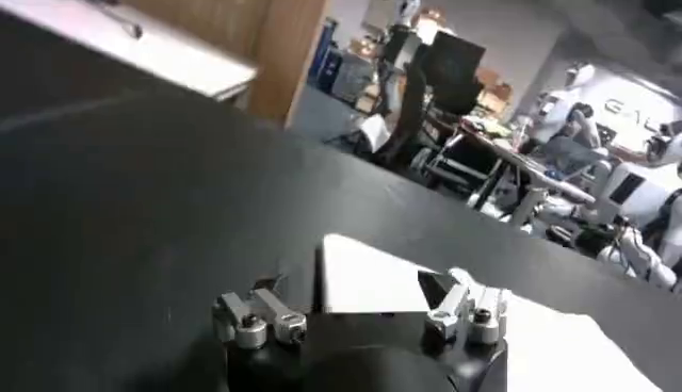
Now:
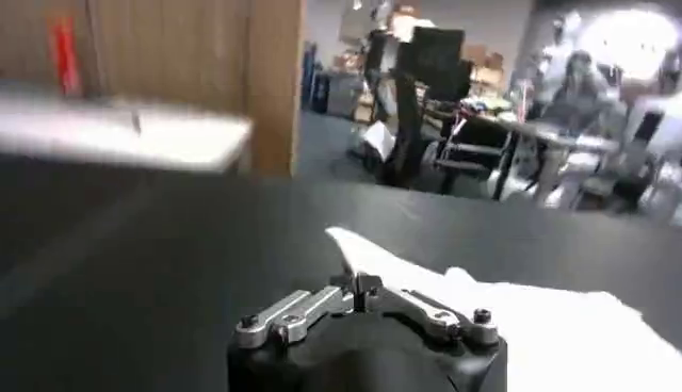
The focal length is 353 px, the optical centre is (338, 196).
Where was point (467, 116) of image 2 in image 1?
[465, 132]
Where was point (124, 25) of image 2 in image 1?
out of view
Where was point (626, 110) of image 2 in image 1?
[610, 168]
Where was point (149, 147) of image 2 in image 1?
[146, 60]
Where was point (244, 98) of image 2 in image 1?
[254, 46]
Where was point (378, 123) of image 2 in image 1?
[378, 116]
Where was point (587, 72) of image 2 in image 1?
[585, 125]
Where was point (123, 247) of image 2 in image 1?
[92, 141]
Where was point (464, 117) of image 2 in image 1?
[461, 132]
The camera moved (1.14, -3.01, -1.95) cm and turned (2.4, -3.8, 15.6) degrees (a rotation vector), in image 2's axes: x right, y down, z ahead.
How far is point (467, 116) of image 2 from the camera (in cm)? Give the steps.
Match in image 1: (465, 132)
Lens distortion: small
With the camera's turn undone = (465, 132) rotated by (-2.4, 3.8, -15.6) degrees = (470, 110)
Parallax in y = 110 − 116 = -6 px, too small to triangulate
Estimated depth ≈ 232.7 cm
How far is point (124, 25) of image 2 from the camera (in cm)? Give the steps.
Match in image 1: out of view, so can't triangulate
Estimated depth ≈ 119.6 cm
